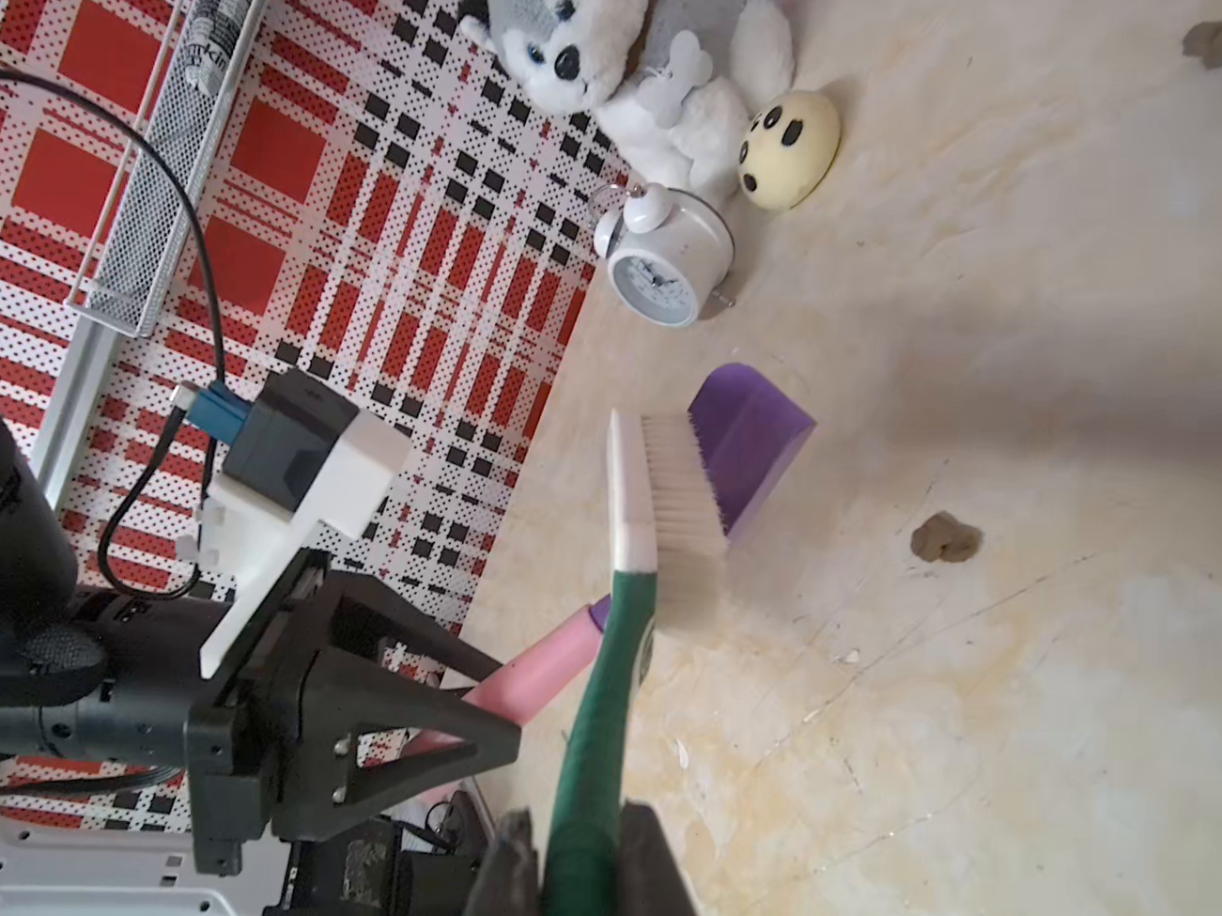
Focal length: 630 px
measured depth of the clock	16.6 inches
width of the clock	3.6 inches
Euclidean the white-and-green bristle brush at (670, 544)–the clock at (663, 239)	12.5 inches
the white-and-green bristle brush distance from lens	6.1 inches
